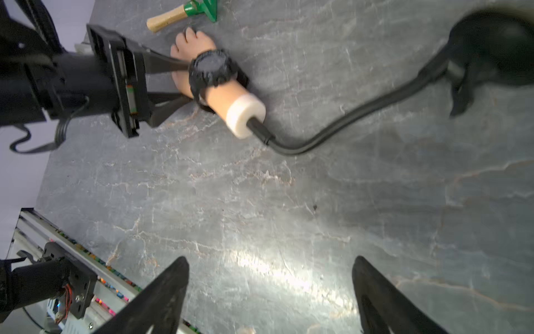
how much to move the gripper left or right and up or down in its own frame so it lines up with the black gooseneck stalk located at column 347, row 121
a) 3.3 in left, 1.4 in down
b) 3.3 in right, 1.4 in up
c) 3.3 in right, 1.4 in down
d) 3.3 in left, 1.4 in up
b
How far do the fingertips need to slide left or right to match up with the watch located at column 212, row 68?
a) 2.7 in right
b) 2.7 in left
b
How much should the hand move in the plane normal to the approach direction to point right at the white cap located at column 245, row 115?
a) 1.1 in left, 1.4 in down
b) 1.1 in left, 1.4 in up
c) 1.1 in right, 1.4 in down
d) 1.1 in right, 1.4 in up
b
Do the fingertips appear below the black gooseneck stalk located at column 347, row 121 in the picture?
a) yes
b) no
a
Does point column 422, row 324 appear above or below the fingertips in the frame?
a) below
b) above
a
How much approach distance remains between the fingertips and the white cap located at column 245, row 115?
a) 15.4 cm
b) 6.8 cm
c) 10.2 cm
a
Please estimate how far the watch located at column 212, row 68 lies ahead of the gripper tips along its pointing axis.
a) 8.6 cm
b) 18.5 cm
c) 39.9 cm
b
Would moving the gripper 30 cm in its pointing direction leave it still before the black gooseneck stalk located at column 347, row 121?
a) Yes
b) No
b
